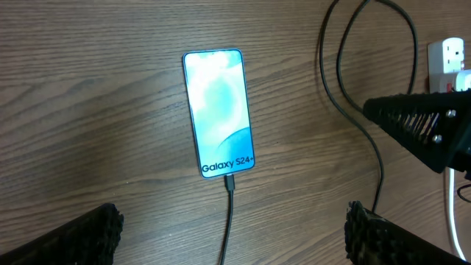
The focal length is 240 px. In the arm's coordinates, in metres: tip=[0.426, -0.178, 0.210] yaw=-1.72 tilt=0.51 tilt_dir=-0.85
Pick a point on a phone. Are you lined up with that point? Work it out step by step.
Phone: at (215, 76)
Going straight down, the gripper lands at: (176, 148)
Gap right in the image ~ 0.046 m
Gap up in the image ~ 0.089 m
Image right, in the arm's axes = (cos(yaw), sin(yaw)) = (cos(-1.72), sin(-1.72)) = (-0.149, -0.989)
Image up, in the arm's axes = (-sin(yaw), cos(yaw)) = (0.989, -0.149)
Move = gap right * image right + gap up * image up = 0.046 * (-0.149, -0.989) + 0.089 * (0.989, -0.149) = (0.081, -0.059) m
New position = tip + move = (0.426, -0.178) + (0.081, -0.059) = (0.507, -0.237) m
Length of the move = sqrt(0.081**2 + (-0.059)**2) = 0.100 m
Lined up (within 0.02 m)? 0.100 >= 0.02, so no
